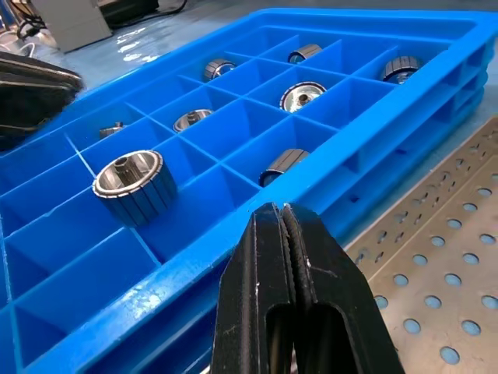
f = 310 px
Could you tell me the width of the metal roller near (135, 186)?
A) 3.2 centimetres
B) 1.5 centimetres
A
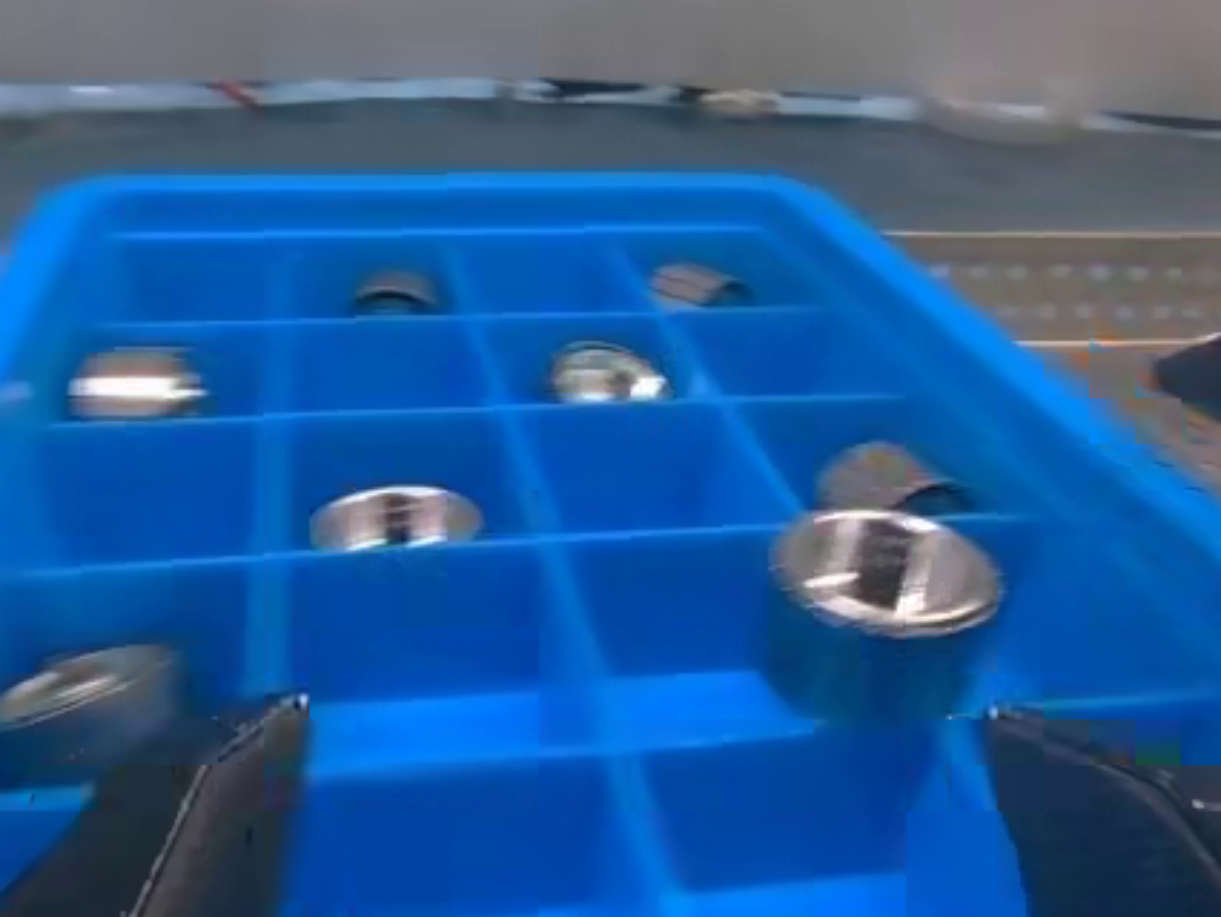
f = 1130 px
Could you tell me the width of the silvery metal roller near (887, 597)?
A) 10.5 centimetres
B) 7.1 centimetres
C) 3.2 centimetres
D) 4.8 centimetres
C
